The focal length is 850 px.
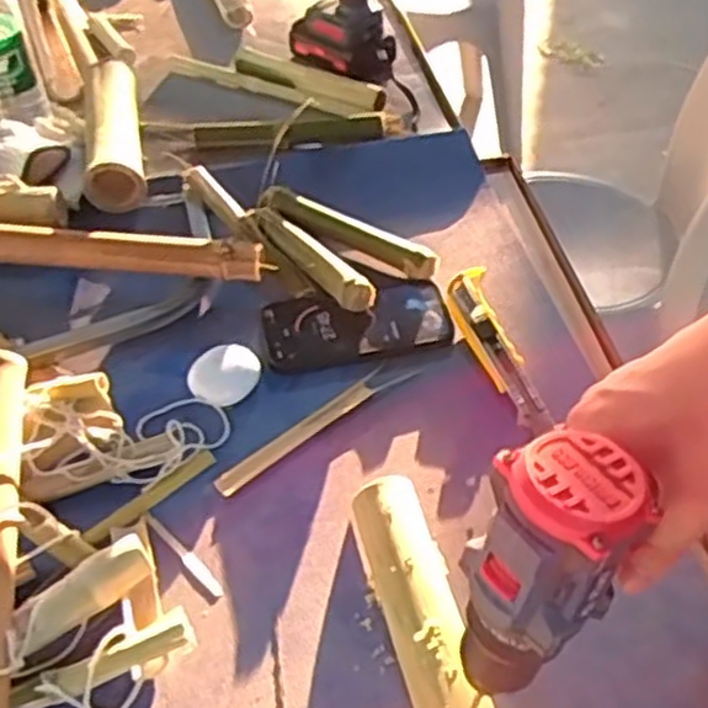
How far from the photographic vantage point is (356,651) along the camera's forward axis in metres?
0.505

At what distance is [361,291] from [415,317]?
2.15 inches

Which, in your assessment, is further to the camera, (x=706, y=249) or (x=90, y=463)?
(x=706, y=249)

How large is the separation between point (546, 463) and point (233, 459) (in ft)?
1.096

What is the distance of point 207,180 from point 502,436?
375 millimetres

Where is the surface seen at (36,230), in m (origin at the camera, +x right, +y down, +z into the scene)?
(-0.267, -0.104, 0.742)

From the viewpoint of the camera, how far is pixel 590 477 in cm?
32.3

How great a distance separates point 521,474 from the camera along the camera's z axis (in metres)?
0.320

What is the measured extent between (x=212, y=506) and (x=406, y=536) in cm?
14.0

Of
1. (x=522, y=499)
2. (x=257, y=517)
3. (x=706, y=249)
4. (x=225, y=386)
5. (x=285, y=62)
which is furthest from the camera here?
(x=706, y=249)

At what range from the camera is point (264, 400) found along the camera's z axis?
649 mm

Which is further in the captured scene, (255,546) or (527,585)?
(255,546)

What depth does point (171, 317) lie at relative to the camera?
714 millimetres

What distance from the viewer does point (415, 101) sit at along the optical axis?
0.990 m

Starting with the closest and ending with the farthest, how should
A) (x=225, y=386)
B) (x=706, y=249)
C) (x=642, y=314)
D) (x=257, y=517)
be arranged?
(x=257, y=517), (x=225, y=386), (x=706, y=249), (x=642, y=314)

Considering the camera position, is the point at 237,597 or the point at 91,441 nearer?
the point at 237,597

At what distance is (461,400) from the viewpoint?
2.102ft

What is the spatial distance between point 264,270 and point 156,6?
66.7 centimetres

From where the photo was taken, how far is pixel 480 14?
7.884 feet

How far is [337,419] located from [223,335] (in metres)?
0.128

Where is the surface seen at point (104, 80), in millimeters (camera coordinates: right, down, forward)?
(-256, -282, 905)

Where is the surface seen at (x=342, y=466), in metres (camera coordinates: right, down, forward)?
(-0.007, 0.080, 0.602)

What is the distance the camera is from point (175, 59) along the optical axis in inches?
41.98
